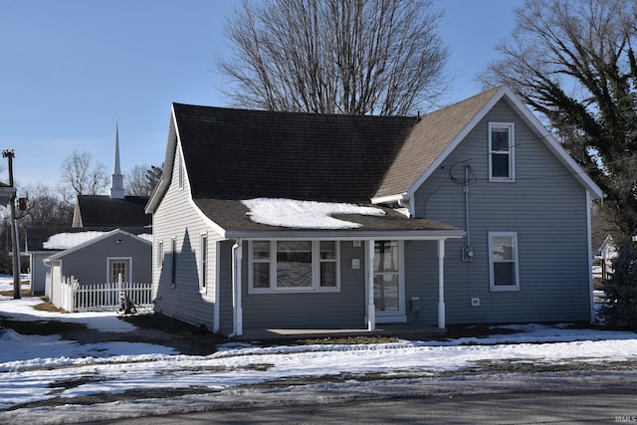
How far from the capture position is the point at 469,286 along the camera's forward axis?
19891mm

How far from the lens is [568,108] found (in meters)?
36.0

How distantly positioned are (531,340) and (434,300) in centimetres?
332

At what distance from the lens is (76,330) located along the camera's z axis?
19.8 m

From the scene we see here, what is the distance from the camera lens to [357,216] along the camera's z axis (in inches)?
754

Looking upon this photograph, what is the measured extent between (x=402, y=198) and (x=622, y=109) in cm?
2050

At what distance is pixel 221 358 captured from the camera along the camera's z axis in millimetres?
14117

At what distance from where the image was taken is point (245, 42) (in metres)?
38.9

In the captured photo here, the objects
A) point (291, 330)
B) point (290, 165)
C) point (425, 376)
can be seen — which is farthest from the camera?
point (290, 165)

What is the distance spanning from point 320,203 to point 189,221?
3931mm

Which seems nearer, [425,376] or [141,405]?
[141,405]

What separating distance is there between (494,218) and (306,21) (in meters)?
20.8

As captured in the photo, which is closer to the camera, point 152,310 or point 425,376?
point 425,376

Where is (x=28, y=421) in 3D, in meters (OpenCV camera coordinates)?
(-3.38, 2.44, 8.70)

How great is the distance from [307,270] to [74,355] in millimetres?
6220

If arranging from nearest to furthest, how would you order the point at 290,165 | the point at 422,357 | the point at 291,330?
the point at 422,357 → the point at 291,330 → the point at 290,165

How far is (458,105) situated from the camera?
2178 centimetres

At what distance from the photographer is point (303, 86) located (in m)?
38.1

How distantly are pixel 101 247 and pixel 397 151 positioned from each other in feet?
55.1

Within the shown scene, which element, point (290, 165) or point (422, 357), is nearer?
point (422, 357)

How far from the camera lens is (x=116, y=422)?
8633mm

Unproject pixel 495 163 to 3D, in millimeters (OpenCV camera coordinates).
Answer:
(4824, -1332, 20375)

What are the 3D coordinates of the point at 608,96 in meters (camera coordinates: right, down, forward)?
(13.99, -5.61, 35.97)
